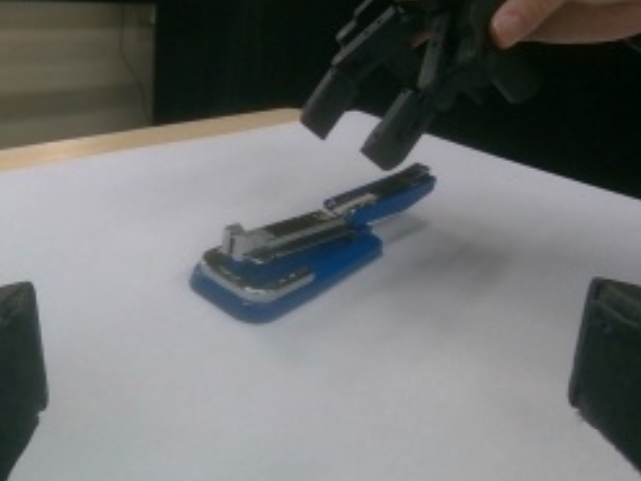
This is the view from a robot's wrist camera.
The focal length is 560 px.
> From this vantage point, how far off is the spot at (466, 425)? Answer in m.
0.254
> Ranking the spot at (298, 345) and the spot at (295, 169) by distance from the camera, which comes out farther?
spot at (295, 169)
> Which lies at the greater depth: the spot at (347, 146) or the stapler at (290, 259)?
spot at (347, 146)
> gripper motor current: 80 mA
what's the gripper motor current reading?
80 mA
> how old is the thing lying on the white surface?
Can't tell its age from a photo.
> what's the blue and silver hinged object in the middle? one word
Stapler
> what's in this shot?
An opened blue stapler on a white tabletop, with a hand holding a black gripper-like device above it and dark gripper fingers at the left and right edges.
